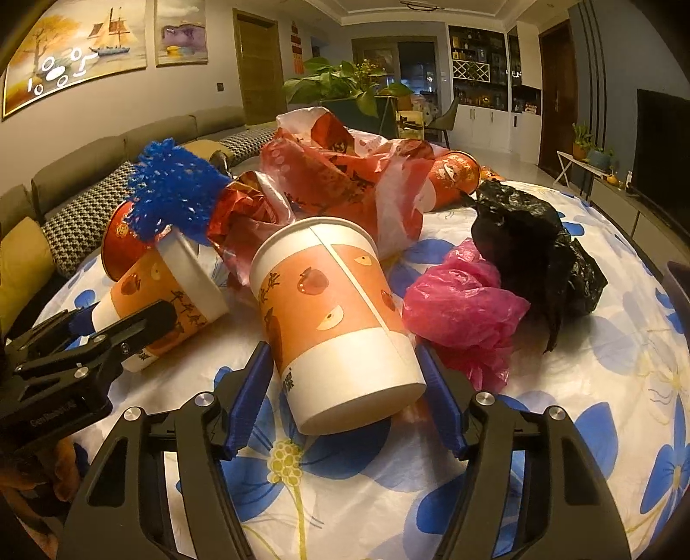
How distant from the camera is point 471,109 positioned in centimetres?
353.4

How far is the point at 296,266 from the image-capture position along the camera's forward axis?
0.108 metres

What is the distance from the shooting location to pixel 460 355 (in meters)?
0.106

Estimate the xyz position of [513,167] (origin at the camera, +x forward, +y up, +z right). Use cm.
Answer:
(276.6, 152.1, 225.5)

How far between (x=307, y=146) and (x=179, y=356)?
16.3 cm

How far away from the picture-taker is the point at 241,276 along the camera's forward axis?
0.138 metres

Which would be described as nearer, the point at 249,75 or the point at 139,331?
the point at 139,331

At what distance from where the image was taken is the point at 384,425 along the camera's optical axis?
0.109m

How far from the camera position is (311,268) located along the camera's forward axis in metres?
0.106

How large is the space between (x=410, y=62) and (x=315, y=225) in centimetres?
528.0

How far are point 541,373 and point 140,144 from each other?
194.1cm

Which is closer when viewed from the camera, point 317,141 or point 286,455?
point 286,455

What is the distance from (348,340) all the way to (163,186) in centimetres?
13.2

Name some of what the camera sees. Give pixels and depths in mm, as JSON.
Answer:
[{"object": "small red cup", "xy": [453, 177], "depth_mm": 263}, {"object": "scrunched pink bag", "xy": [462, 310], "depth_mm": 98}]

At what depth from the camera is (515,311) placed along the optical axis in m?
0.095

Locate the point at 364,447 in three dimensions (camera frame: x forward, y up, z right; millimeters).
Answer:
(101, -73, 9)

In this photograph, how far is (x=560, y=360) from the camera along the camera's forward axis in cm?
10.2
